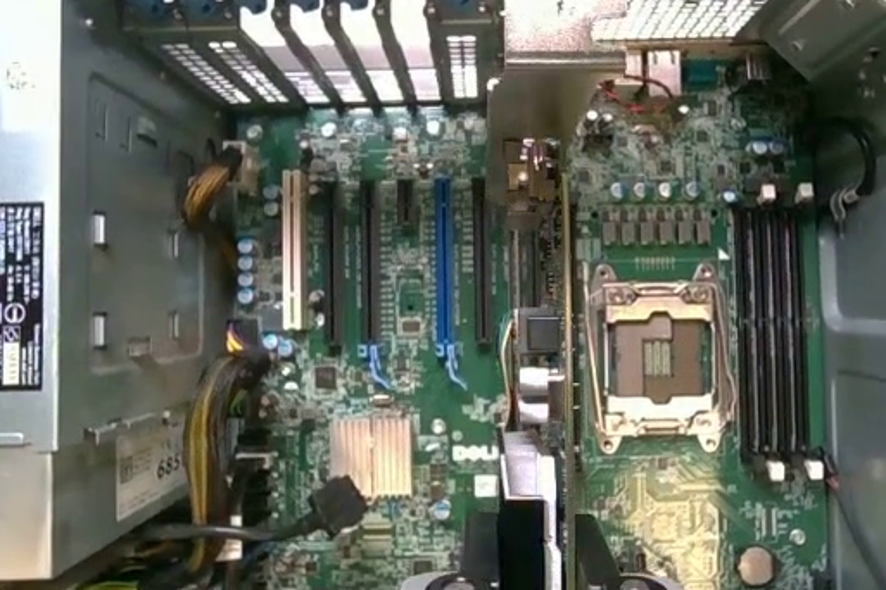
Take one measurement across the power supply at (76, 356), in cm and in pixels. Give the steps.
Actual size ≈ 20.0 cm
Endpoints: (76, 7), (76, 563)
Apparent size = 563 − 7 = 556 px
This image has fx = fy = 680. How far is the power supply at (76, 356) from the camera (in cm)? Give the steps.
Distance = focal length × actual size ÷ apparent size = 680 × 20.0 ÷ 556 = 24.5 cm
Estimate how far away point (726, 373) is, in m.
0.370
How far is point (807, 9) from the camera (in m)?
0.289
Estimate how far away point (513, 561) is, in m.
0.128
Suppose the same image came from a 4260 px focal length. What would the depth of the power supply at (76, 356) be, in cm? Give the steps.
Distance = focal length × actual size ÷ apparent size = 4260 × 20.0 ÷ 556 = 153.2 cm
